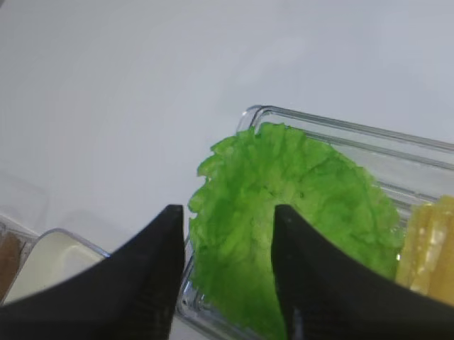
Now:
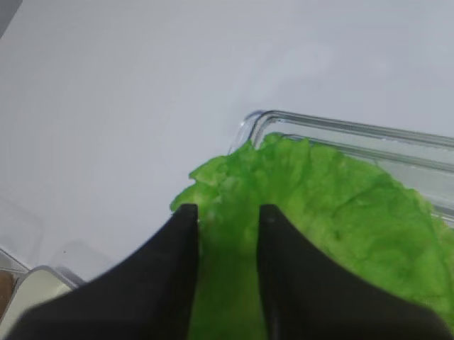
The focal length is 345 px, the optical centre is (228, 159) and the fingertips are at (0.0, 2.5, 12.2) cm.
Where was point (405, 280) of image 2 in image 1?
[347, 223]
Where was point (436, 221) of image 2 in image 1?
[376, 189]
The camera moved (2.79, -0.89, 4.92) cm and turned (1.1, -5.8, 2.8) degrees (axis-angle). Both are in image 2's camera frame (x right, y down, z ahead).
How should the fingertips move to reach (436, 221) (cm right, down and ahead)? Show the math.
Same point in image 1: (376, 189)
Lens distortion: small
Without the rotation = (376, 189) rotated by (-1.1, 5.8, -2.8) degrees = (421, 189)
Disparity in y = 189 - 221 = -32 px
Pixels from centre = 189 - 159 = 30 px
Depth = (focal length · move down - pixels from centre · move ahead) / disparity = (345 · (-0.89) - 30 · 4.92) / (-32) = (-307.05 - 147.6) / (-32) = -454.65 / (-32) = 14.2 cm
Right of the camera ≈ 8.4 cm
Down from the camera ≈ 2.5 cm
Offset = (right, down, depth) - fingertips = (8.4, 2.5, 14.2) - (0.0, 2.5, 12.2) = (8.4, 0.0, 2.0) cm
Between the fingers? no
